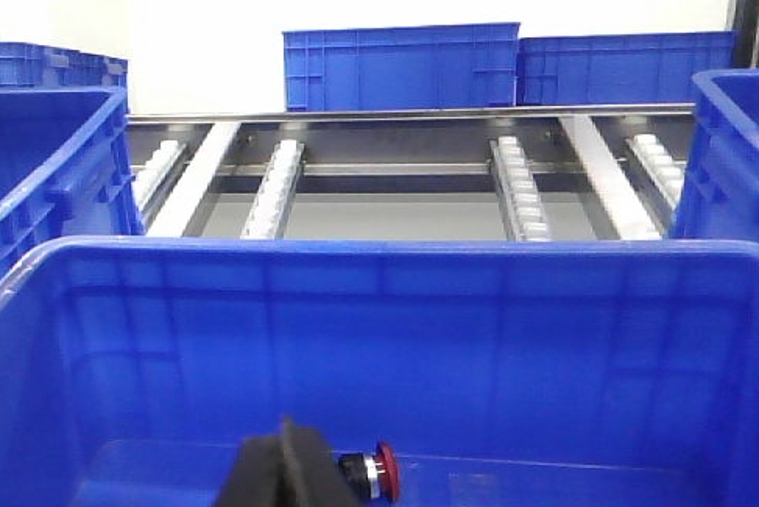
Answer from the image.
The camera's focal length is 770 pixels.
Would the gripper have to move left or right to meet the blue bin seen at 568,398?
Right
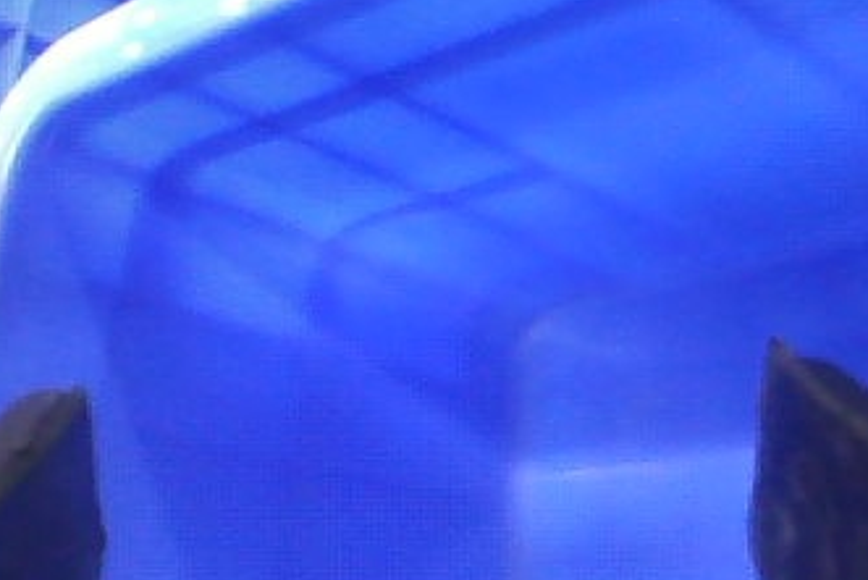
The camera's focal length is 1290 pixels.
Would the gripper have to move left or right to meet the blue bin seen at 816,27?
Right
